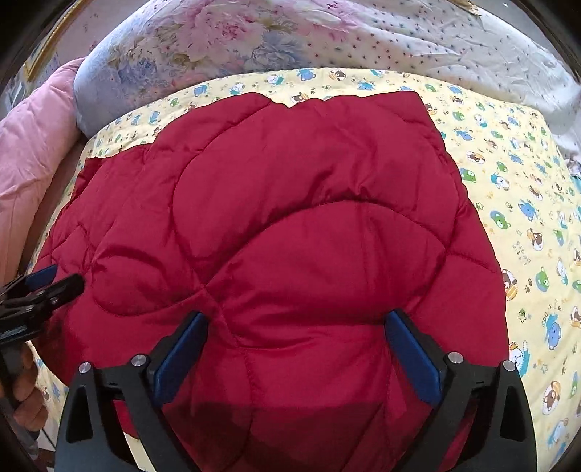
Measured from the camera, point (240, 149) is 0.126 meters away.
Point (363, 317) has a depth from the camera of 0.102 meters.
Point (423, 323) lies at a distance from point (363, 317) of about 0.034 meters.
